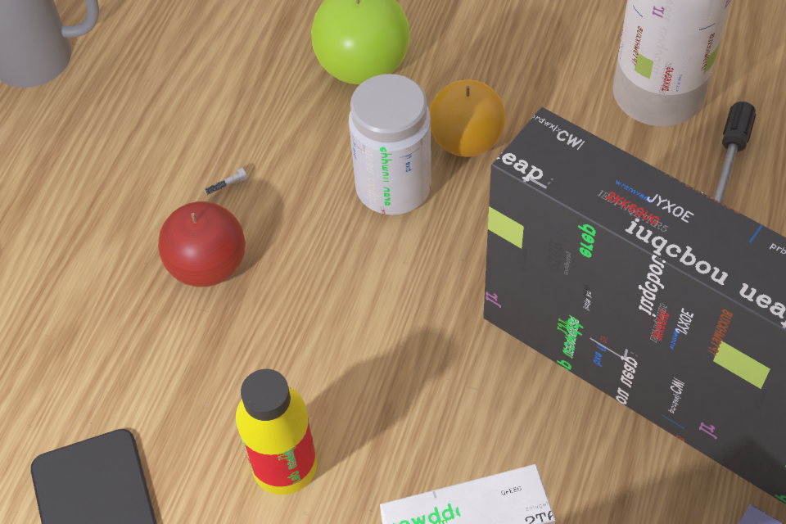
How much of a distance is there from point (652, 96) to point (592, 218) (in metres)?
0.28

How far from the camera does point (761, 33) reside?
3.557ft

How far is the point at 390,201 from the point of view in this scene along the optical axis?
975 mm

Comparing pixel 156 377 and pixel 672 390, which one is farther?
pixel 156 377

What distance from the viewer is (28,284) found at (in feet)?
3.20

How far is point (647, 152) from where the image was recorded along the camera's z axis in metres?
1.02

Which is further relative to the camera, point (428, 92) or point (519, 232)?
point (428, 92)

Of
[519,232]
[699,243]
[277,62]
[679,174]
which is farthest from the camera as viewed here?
[277,62]

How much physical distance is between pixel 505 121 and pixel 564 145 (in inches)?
8.93

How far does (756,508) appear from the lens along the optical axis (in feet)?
2.76

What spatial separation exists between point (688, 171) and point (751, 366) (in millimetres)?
283

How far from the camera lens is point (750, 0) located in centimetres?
110.5

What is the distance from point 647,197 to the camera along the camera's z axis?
2.507 ft

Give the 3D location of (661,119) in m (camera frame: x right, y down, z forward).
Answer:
(0.218, -0.116, 1.027)

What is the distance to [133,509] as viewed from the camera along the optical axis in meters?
0.86

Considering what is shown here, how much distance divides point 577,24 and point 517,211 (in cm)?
35.1

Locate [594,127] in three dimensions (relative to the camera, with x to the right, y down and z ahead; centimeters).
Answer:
(16.5, -11.0, 103.7)
